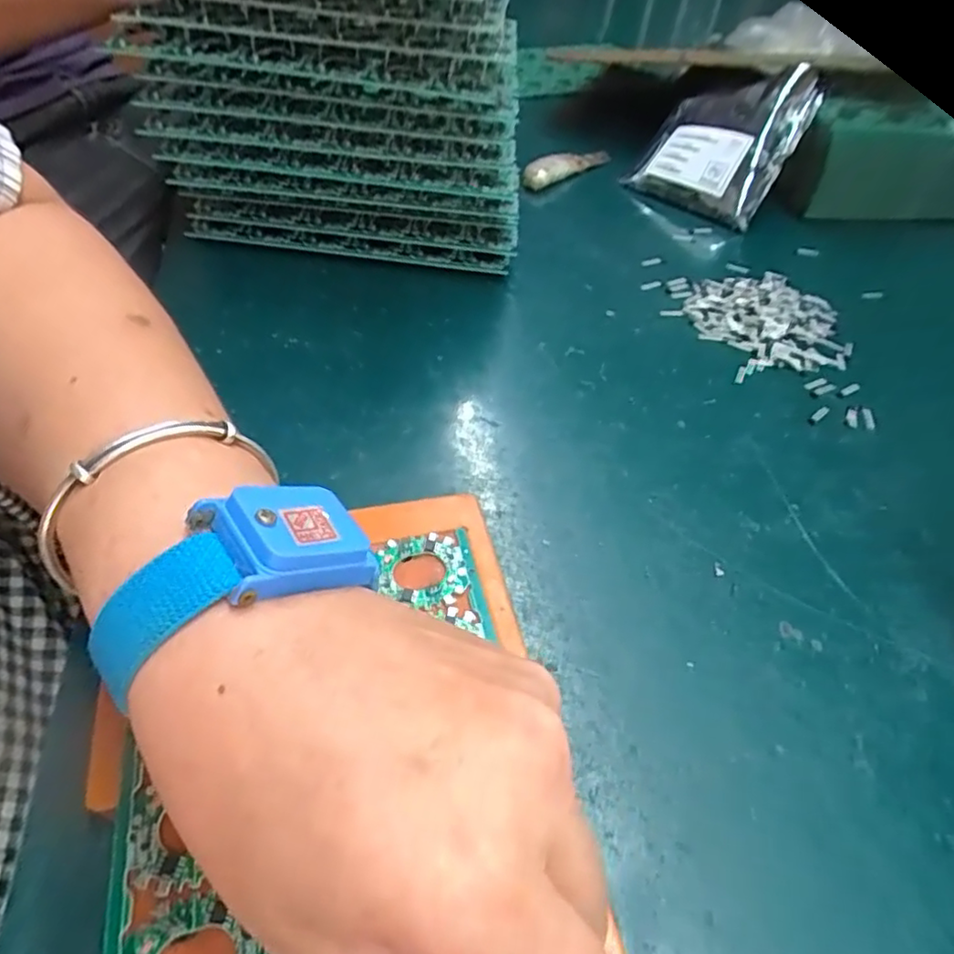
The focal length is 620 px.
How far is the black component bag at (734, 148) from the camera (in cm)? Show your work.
Edges: (801, 63), (706, 218)
Physical size ≈ 14.4 cm
Size in the image = √((801 − 706)² + (218 − 63)²) = 182 px
Distance = focal length × physical size / size in the image = 620 × 14.4 / 182 = 49.1 cm
